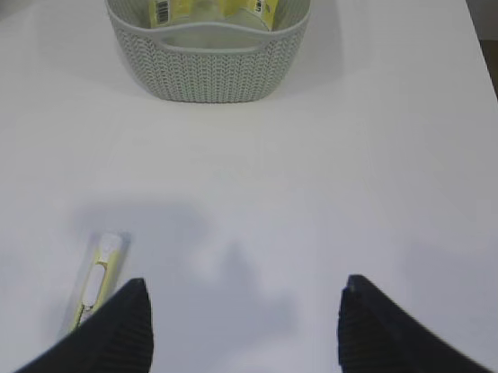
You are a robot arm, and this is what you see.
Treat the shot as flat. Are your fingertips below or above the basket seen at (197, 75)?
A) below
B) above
A
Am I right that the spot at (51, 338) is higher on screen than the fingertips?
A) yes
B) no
B
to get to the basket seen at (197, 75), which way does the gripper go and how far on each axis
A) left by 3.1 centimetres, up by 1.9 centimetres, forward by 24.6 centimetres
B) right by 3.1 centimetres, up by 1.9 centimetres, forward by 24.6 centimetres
A
